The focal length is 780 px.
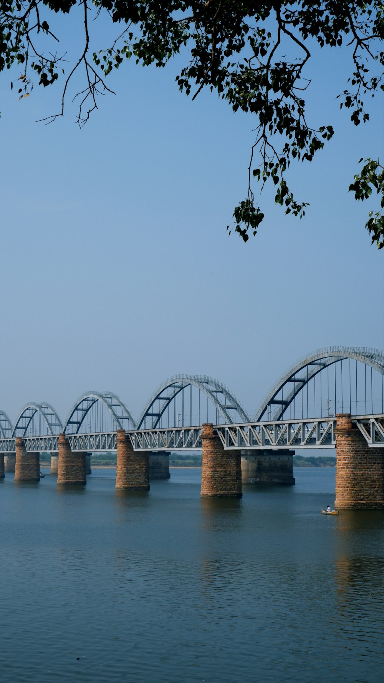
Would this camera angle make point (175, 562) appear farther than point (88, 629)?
Yes

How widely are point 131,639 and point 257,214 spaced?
56.1 ft

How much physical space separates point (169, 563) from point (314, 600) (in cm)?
1210

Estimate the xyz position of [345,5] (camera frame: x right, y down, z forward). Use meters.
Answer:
(2.80, -6.13, 14.30)

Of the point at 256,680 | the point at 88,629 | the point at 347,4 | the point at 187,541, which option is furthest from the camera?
the point at 187,541

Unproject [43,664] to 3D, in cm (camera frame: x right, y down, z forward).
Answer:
(-432, 941, 2283)

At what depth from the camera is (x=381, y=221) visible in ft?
43.3

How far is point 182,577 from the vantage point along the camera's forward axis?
3781cm

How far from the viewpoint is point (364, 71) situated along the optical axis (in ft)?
47.4

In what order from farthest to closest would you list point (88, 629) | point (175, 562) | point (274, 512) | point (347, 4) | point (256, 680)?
point (274, 512) → point (175, 562) → point (88, 629) → point (256, 680) → point (347, 4)

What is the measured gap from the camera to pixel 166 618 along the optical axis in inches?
1132

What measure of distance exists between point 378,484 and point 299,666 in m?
45.3

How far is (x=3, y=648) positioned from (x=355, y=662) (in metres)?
10.8

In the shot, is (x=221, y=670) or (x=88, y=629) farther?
(x=88, y=629)

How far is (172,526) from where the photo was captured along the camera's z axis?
62.7 metres

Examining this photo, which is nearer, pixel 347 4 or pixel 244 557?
pixel 347 4

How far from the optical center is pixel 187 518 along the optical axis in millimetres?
69500

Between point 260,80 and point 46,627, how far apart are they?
2060cm

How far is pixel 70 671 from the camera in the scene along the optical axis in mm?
22219

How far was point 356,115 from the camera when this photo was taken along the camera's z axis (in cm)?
1423

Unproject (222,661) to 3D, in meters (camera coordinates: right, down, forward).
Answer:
(0.90, 9.55, 23.42)

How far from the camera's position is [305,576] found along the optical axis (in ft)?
125

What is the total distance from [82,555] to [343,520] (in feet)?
81.3
